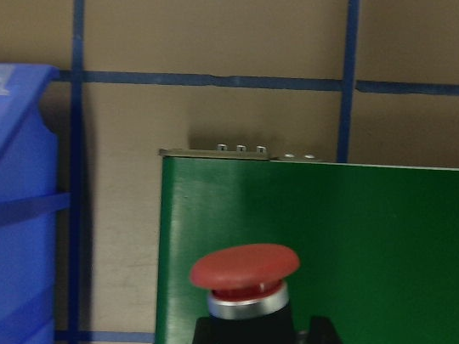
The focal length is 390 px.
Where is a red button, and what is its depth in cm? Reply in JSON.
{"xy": [248, 271], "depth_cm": 12.9}
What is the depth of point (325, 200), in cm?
29.1
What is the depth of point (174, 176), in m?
0.286
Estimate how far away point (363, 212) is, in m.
0.292
